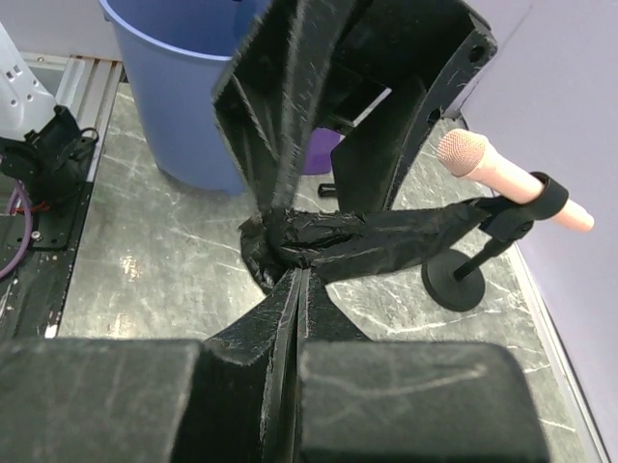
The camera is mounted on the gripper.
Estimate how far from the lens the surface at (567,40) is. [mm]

Approximately 629 millimeters

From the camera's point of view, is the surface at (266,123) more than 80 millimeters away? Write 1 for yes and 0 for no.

1

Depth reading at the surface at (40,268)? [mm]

Approximately 493 millimeters

